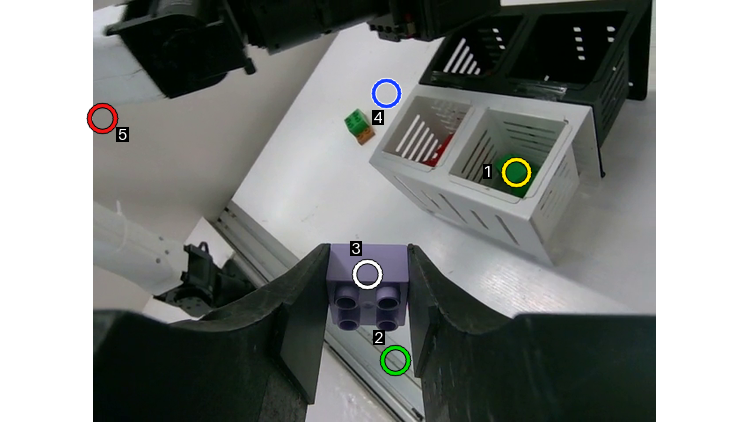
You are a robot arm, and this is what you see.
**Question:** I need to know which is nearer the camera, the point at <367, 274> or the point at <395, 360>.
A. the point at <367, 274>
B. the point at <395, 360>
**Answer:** A

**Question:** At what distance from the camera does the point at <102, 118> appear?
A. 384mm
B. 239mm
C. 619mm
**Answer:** C

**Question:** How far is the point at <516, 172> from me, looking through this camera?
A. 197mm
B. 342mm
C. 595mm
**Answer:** B

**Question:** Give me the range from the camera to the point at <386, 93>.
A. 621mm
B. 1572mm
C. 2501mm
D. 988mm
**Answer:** A

